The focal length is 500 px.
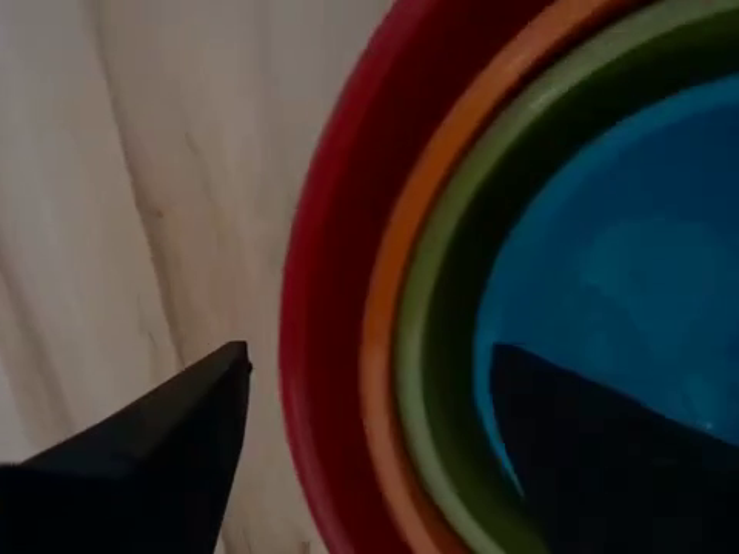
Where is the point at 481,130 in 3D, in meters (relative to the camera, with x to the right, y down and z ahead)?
(0.027, -0.036, 0.125)

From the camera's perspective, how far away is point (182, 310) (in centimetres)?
23.6

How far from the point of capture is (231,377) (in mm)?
85

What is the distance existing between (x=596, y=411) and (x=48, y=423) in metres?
0.275

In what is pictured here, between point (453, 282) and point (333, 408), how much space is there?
4.8 centimetres

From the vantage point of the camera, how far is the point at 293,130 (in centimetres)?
21.8

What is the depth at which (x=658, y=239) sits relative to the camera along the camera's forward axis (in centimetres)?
16.1

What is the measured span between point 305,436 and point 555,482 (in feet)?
0.210

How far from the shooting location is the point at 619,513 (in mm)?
70

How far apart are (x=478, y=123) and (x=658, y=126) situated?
0.054 metres

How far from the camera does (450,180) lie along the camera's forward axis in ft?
0.419

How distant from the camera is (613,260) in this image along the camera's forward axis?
16.2 centimetres

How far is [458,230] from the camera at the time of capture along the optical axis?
13.4cm

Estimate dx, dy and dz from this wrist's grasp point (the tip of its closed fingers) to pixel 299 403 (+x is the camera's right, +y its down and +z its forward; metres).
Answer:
(-0.021, 0.012, 0.016)

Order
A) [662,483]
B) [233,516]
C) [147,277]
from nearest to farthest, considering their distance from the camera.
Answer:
[662,483] < [147,277] < [233,516]

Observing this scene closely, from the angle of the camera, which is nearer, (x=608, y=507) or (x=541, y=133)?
(x=608, y=507)

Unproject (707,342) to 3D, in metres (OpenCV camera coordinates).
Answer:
(0.110, 0.022, 0.169)

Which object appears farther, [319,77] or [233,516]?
[233,516]

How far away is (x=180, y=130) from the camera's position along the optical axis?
0.218 m

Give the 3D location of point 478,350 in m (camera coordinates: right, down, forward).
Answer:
(0.033, 0.022, 0.154)

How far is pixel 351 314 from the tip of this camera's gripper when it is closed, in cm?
2.5

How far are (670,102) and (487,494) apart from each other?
122mm

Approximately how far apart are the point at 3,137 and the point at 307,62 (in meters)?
0.145

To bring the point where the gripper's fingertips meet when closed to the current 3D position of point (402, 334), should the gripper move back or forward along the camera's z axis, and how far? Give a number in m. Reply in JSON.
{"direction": "forward", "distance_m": 0.029}

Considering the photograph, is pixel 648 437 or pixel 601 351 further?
pixel 601 351

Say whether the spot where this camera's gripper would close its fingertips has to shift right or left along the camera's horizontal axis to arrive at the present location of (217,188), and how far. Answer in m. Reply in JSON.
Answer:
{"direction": "left", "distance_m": 0.072}

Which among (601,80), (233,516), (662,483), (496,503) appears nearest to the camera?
(662,483)
